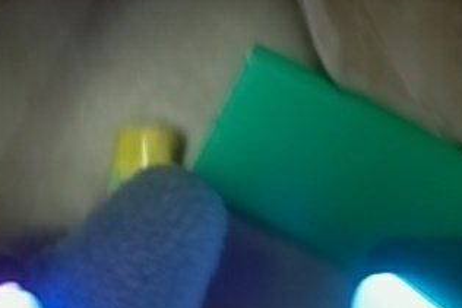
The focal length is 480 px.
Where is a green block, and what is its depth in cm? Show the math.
Position in the image: (319, 164)
Opposite edges: (334, 260), (406, 120)
Apparent size = √((406 - 334)² + (260 - 120)²) = 157 px
Real size ≈ 2.8 cm
Depth = focal length · real size / apparent size = 480 · 2.8 / 157 = 8.6 cm
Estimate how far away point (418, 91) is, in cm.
9.8
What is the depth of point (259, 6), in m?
0.105
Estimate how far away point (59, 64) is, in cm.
9.9
